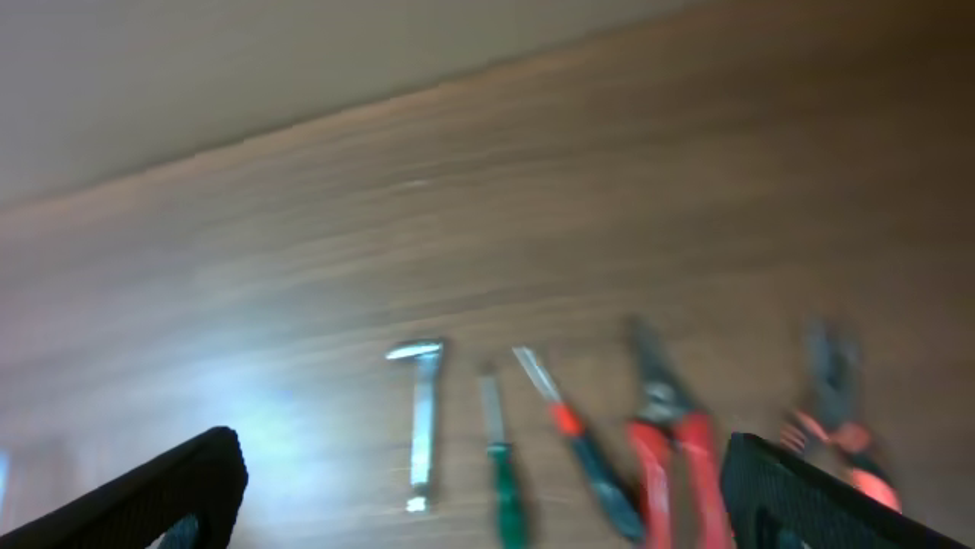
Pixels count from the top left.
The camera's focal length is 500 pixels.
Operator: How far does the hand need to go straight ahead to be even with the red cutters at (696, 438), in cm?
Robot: 17.8 centimetres
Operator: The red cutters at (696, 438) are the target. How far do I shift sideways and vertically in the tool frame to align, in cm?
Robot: 13.9 centimetres to the right / 16.2 centimetres down
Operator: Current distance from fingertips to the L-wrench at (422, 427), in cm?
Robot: 30.2 centimetres
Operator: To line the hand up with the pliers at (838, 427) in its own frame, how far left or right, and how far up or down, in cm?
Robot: 23.1 centimetres to the right / 15.3 centimetres down
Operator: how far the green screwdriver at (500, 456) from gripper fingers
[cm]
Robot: 27.6 centimetres
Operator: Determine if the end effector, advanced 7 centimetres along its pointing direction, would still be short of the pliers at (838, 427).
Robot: yes
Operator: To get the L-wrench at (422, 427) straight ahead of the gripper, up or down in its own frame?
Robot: down
